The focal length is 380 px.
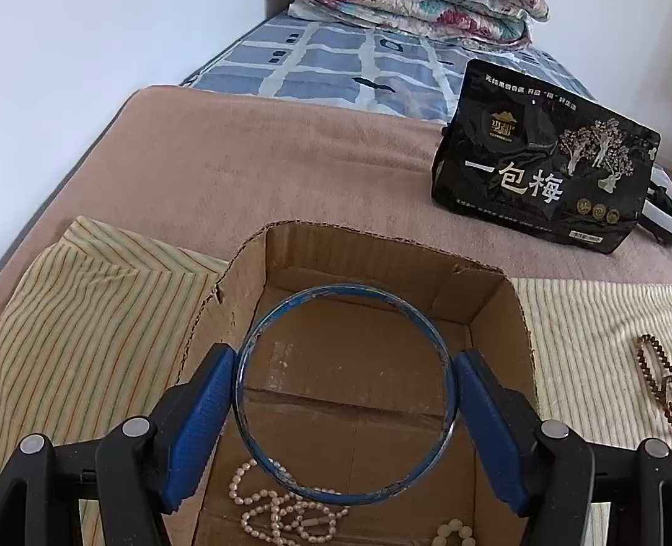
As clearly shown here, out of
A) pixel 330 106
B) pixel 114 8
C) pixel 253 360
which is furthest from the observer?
pixel 330 106

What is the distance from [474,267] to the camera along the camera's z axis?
23.2 cm

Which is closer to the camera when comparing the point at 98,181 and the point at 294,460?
the point at 294,460

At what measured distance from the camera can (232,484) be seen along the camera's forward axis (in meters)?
0.18

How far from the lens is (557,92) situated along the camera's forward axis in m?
0.28

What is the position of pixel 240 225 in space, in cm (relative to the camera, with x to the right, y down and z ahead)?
(-8.1, -3.9, 31.6)

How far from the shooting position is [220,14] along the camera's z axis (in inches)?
23.97

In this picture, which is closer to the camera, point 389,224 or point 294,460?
point 294,460

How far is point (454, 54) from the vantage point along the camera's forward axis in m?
0.83

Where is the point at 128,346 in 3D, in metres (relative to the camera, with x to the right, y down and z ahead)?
(-0.137, 0.050, 0.222)

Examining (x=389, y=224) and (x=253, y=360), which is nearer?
(x=253, y=360)

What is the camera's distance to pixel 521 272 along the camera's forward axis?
32.3 centimetres

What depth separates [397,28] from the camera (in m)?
0.88

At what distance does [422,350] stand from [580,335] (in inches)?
6.07

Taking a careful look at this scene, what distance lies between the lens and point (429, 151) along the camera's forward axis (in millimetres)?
430

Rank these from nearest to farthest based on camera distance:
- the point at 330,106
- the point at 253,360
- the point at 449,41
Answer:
the point at 253,360 → the point at 330,106 → the point at 449,41

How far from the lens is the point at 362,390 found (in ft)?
0.75

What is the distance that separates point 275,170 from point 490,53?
2.955 ft

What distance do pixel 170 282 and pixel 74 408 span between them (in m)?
0.12

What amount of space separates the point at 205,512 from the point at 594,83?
1.92 m

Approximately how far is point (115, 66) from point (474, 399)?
500 mm

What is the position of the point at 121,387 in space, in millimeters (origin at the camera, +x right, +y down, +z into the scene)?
(-133, 73, 204)

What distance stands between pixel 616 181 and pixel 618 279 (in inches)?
4.26
